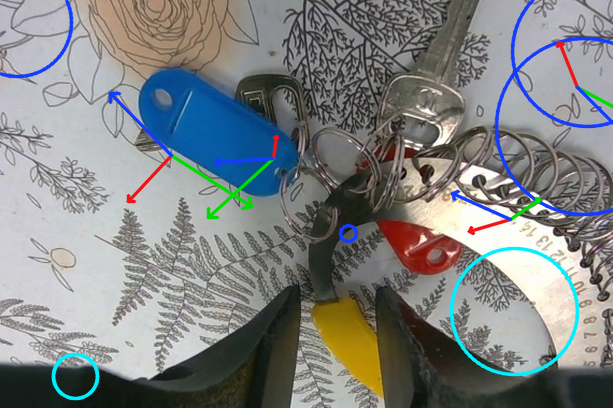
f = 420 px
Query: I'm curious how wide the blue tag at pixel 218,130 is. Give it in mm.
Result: 22 millimeters
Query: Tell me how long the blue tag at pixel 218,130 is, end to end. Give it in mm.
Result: 45 millimeters
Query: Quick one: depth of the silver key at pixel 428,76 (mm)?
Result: 118 millimeters
